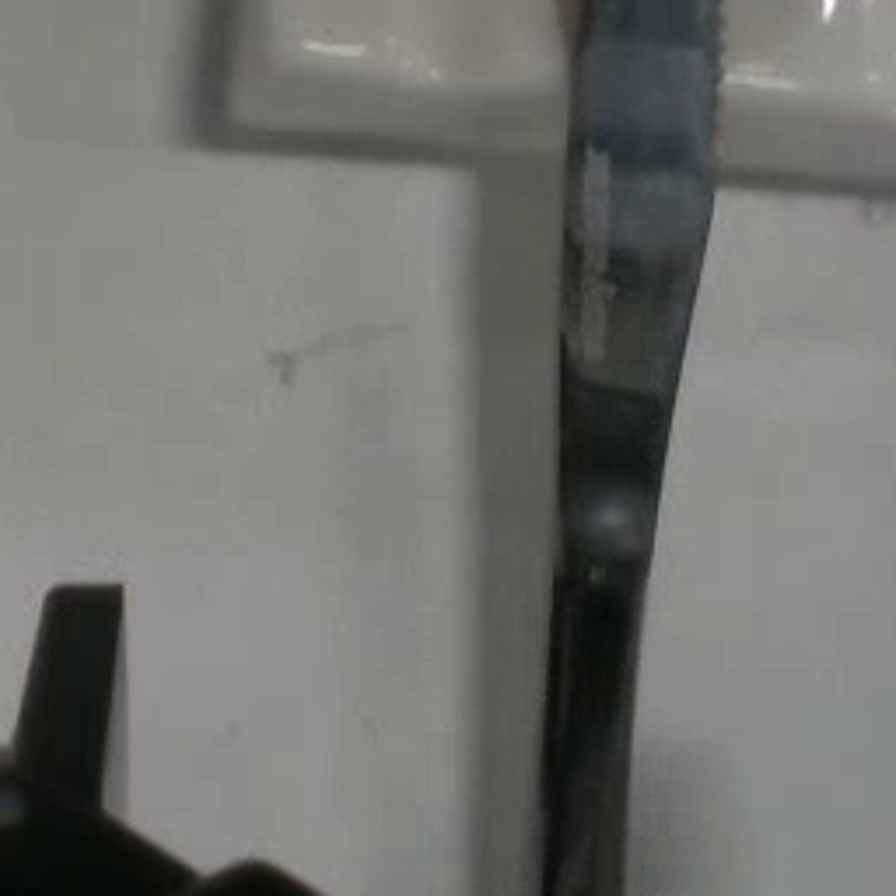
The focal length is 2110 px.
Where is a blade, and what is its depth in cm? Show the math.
Pixel: (649, 57)
Opposite edges: (564, 263), (697, 270)
Span in the image = √((697 - 564)² + (270 - 263)²) = 133 px
Physical span ≈ 1.5 cm
Depth = focal length · physical span / span in the image = 2110 · 1.5 / 133 = 23.8 cm
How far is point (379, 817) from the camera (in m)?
0.24
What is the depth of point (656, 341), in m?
0.24
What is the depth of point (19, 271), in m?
0.25
